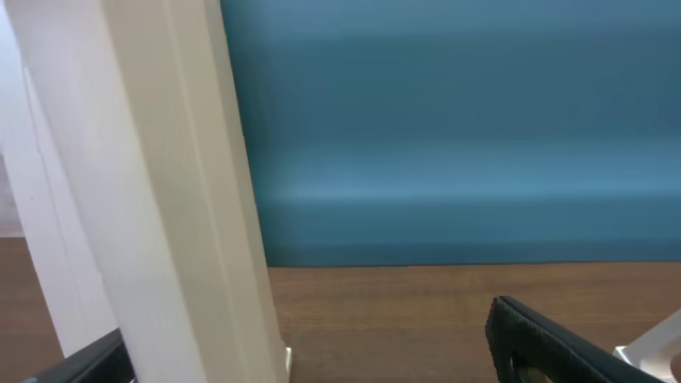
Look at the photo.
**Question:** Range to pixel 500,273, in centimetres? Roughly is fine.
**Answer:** The camera is 37 centimetres from pixel 500,273.

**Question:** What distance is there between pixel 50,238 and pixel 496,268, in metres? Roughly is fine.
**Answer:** They're about 0.39 metres apart.

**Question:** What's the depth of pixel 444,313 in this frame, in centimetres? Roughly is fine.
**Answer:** I'd say 33 centimetres.

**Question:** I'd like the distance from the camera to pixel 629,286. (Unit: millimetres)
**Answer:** Looks like 346 millimetres.

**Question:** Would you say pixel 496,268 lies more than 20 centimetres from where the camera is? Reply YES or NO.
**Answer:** YES.

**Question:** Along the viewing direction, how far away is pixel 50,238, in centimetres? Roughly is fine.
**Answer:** Depth: 9 centimetres.

